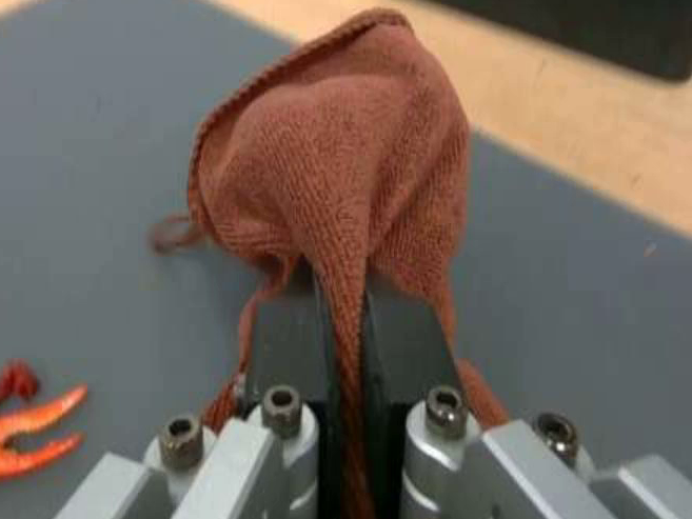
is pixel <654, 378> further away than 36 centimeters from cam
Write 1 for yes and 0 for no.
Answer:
0
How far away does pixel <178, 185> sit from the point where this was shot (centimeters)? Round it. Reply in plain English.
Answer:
The depth of pixel <178, 185> is 26 centimeters.
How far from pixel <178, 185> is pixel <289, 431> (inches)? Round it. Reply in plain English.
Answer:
A straight line from pixel <289, 431> to pixel <178, 185> would be 8 inches long.
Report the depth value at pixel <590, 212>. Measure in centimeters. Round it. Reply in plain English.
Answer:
The distance between the lens and pixel <590, 212> is 27 centimeters.
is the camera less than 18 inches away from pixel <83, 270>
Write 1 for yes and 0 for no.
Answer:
1
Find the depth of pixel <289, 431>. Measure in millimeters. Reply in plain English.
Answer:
Seen from the camera, pixel <289, 431> lies at a depth of 86 millimeters.
